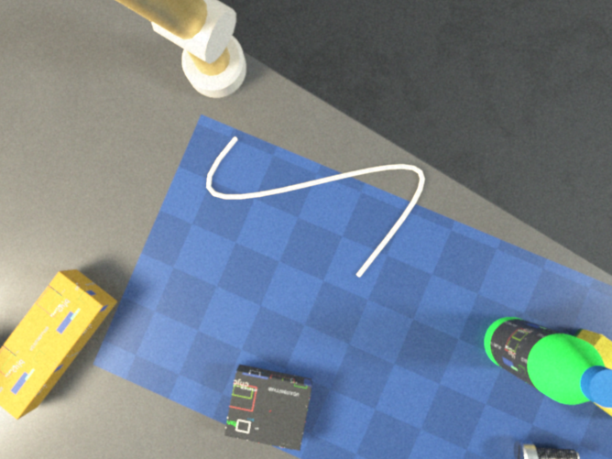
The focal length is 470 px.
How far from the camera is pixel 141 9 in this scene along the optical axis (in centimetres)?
32.8

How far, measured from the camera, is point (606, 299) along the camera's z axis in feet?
1.83

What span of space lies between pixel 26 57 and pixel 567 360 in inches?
26.31

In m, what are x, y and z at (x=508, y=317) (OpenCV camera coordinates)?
(0.231, 0.101, 0.553)

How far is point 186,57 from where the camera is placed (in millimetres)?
525

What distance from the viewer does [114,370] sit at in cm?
54.7

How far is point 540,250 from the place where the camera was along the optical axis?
1.836ft

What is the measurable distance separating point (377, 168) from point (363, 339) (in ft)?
0.66

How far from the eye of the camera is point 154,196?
0.56 m

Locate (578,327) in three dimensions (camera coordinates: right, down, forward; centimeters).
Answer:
(31.1, 11.2, 55.7)

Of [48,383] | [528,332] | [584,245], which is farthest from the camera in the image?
[584,245]

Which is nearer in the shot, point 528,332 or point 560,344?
point 560,344

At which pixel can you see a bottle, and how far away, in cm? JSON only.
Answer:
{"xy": [554, 363], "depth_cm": 42.3}

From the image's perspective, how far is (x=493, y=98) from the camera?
1323 mm

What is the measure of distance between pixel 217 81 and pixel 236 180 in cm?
11.4

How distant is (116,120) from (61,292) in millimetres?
213

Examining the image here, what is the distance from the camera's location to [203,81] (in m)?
0.52

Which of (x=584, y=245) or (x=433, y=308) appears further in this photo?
(x=584, y=245)

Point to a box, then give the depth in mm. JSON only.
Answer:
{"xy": [45, 343], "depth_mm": 506}
